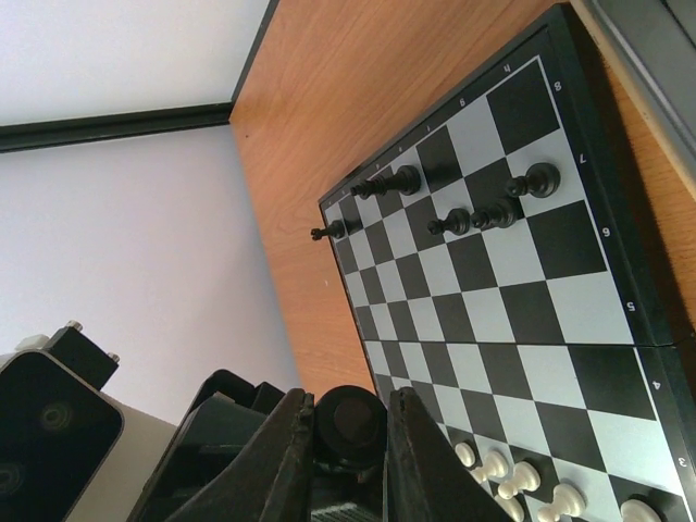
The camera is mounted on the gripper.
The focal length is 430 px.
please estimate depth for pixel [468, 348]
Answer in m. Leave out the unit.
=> 0.268
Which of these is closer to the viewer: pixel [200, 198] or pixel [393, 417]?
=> pixel [393, 417]
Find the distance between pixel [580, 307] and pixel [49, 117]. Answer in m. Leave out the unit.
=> 0.720
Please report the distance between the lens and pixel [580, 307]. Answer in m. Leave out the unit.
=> 0.191
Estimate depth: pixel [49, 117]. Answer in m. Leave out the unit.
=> 0.612
